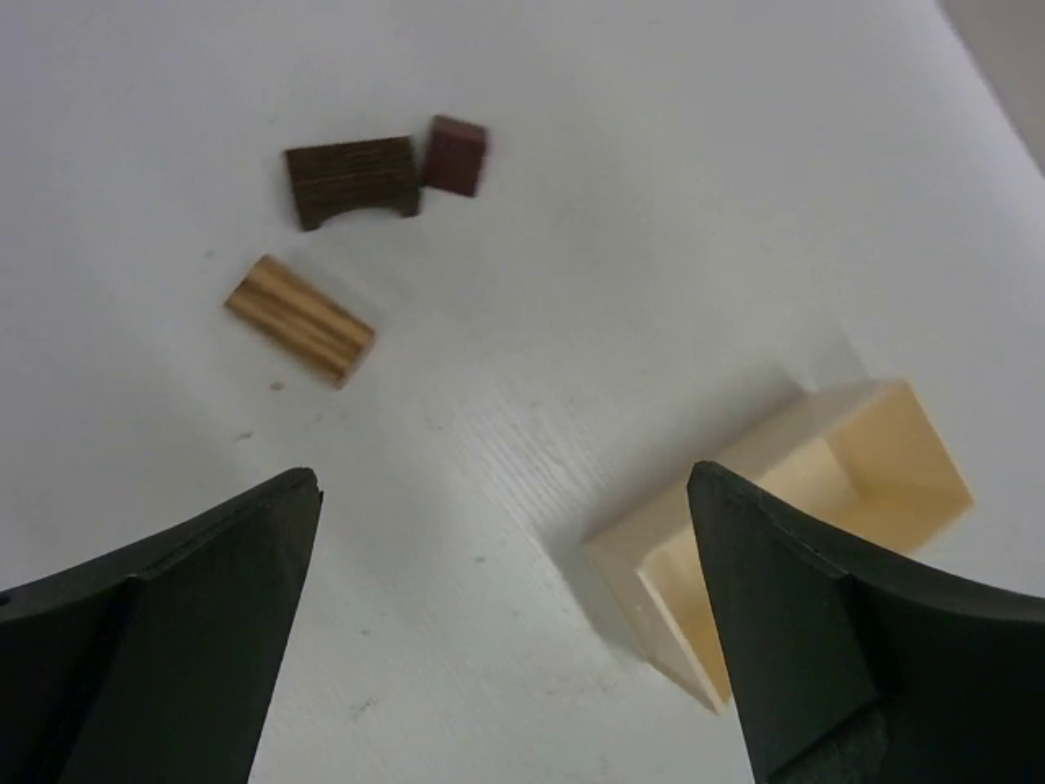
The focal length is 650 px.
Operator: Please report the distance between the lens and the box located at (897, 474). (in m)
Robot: 0.338 m.
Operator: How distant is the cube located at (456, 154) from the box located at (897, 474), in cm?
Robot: 28.3 cm.
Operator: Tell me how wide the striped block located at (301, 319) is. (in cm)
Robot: 2.8 cm.
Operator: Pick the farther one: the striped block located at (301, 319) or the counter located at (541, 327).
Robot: The counter.
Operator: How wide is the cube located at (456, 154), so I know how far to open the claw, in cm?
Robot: 3.0 cm.
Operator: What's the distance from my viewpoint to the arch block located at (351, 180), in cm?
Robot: 29.4 cm.
